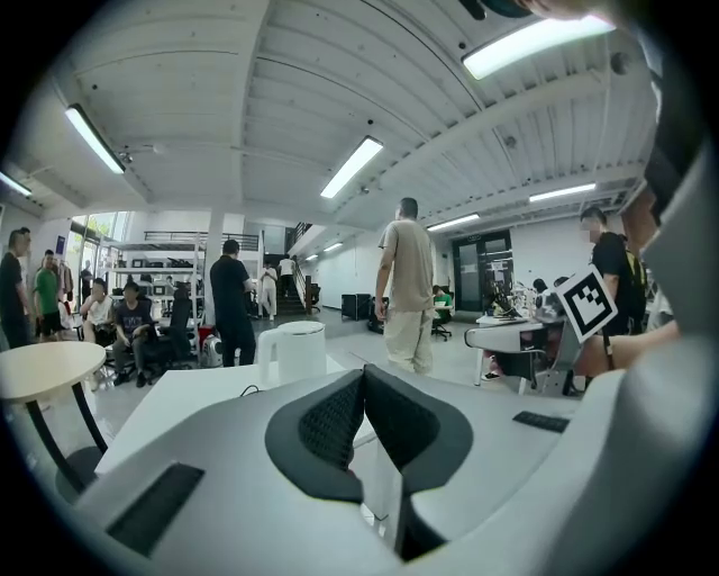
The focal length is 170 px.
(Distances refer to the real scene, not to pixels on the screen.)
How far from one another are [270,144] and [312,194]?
1.244m

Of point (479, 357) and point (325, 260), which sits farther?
point (325, 260)

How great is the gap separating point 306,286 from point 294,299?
0.707m

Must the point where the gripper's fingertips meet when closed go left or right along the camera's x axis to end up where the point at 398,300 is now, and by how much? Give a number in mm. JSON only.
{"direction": "right", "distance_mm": 274}

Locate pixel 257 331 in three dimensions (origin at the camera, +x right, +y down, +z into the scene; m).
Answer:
(-2.146, 0.916, 3.186)

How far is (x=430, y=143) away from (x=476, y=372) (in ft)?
8.634

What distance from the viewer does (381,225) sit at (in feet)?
13.372

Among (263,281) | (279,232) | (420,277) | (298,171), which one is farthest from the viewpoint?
(279,232)

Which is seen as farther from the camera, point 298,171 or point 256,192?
point 256,192

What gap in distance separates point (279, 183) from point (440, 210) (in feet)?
10.727

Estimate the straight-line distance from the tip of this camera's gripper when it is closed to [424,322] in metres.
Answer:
1.254

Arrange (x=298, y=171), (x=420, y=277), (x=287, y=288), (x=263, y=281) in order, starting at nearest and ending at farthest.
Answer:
(x=420, y=277)
(x=298, y=171)
(x=263, y=281)
(x=287, y=288)

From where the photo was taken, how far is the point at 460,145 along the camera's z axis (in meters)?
1.503

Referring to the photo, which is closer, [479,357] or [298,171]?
[479,357]

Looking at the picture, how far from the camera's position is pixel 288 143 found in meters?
1.513

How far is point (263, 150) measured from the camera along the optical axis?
5.040 feet

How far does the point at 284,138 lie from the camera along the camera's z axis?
143.6cm

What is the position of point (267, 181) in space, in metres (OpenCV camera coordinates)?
(-1.437, -1.669, 2.197)

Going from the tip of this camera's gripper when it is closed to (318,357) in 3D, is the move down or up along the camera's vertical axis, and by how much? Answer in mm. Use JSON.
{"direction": "down", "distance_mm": 139}

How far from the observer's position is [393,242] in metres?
1.191

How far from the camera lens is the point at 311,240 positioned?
4.617 metres

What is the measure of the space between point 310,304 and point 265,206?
3043 mm

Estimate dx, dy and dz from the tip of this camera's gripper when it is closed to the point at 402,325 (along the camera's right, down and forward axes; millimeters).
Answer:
(306, 221, 1077)

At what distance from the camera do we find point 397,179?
212.9 cm

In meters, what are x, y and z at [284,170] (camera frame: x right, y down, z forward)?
(-1.065, -1.678, 2.003)

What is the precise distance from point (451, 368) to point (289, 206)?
3963 mm

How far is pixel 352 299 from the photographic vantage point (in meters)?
4.330
